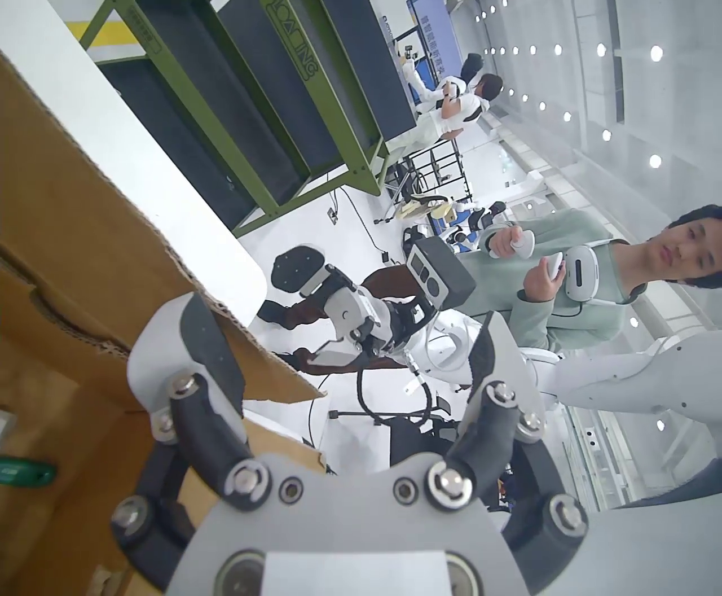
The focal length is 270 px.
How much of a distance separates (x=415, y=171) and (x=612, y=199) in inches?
121.73

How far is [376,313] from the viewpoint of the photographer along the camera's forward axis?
0.951ft

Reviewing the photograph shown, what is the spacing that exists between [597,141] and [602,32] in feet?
4.76

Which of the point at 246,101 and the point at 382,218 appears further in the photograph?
the point at 382,218

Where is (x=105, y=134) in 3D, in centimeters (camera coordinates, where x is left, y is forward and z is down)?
(32.5, 32.8, -22.1)

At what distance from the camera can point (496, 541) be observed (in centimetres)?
5.1

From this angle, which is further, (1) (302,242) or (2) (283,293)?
(1) (302,242)

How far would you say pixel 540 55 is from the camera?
4.02 metres

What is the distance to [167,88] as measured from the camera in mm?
945

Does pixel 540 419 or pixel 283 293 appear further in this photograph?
pixel 283 293

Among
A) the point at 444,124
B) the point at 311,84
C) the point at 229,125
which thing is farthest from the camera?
the point at 444,124

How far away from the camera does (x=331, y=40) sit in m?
0.79

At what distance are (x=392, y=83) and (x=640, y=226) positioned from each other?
14.249ft

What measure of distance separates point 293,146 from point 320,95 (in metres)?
0.46

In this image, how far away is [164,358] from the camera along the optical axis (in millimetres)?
80

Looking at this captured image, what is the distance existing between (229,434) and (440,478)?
0.174 feet

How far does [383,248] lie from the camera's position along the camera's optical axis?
3.08m

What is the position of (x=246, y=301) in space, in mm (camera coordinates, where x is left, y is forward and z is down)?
(188, 483, 0)

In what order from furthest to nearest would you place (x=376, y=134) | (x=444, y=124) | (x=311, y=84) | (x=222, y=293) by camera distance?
(x=444, y=124) > (x=376, y=134) > (x=311, y=84) > (x=222, y=293)

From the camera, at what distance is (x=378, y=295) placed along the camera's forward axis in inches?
38.48

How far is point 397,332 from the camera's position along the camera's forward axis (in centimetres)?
31.1

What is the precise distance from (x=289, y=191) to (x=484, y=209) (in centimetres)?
333.5

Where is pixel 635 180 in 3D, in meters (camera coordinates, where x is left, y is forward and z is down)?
(-3.910, 3.372, -1.663)
